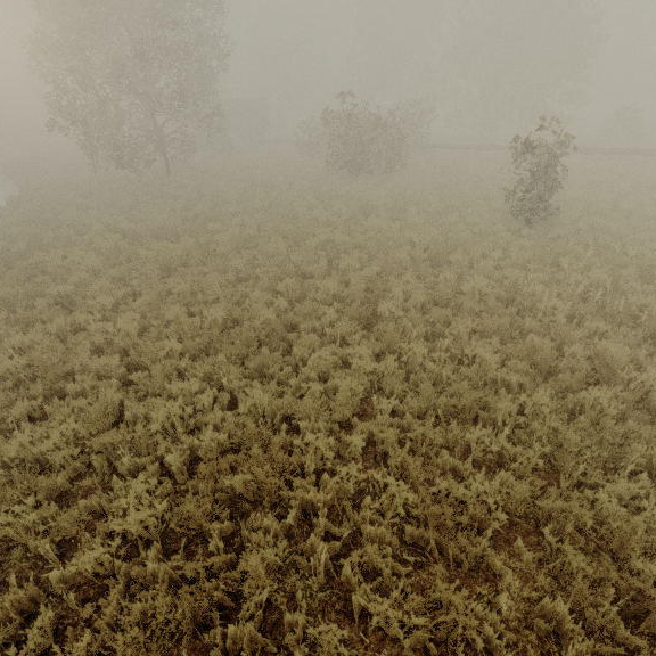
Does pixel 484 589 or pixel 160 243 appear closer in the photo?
pixel 484 589

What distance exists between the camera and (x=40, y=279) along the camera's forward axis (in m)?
11.0

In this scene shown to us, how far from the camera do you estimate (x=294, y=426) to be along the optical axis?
19.4 feet

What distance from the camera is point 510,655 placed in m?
3.12

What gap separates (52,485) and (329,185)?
19.1 metres

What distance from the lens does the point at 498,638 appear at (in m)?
3.49

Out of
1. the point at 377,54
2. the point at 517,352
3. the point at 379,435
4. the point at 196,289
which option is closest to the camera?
the point at 379,435

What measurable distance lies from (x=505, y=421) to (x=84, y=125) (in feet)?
84.1

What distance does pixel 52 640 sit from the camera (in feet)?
11.8

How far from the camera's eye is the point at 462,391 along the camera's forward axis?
541 centimetres

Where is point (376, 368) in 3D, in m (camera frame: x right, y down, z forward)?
(0.89, 0.75, 6.75)

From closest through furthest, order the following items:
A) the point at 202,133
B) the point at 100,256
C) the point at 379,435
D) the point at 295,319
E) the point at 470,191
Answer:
the point at 379,435 < the point at 295,319 < the point at 100,256 < the point at 470,191 < the point at 202,133

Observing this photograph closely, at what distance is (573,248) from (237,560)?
11011 mm

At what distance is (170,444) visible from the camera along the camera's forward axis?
5.26 meters

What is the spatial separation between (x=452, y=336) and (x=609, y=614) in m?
4.50

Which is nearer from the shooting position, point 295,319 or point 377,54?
point 295,319

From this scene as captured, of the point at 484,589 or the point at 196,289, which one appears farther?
the point at 196,289

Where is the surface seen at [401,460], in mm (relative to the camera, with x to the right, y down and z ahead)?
(982, 1782, 4907)
